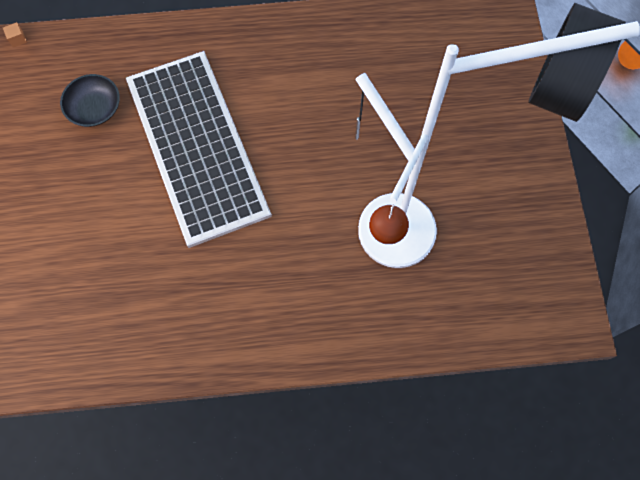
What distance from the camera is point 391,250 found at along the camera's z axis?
40.44 inches

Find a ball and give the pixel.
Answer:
(388, 225)

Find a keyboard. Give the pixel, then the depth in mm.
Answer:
(197, 149), 1079 mm

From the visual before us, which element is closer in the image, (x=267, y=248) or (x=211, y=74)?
(x=267, y=248)

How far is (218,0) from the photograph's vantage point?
2.229m

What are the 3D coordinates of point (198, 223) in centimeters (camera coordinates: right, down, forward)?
(-17.7, -2.4, 104.0)

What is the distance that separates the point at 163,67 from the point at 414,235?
1.562 feet

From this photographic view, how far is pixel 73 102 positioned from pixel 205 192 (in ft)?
0.873

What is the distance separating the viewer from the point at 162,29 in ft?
3.820

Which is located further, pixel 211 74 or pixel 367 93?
pixel 211 74

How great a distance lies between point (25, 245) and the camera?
1.044 m

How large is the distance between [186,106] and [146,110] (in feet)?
0.202

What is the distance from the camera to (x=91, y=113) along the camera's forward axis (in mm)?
1110

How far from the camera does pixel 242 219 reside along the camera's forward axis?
1.043 meters

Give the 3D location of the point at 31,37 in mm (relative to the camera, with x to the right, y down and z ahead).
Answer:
(-469, -329, 1159)

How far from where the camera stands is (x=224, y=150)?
1.079 metres

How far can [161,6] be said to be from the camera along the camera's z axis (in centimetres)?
222.2

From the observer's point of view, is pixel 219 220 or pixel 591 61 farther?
pixel 219 220

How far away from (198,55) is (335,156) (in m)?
0.276
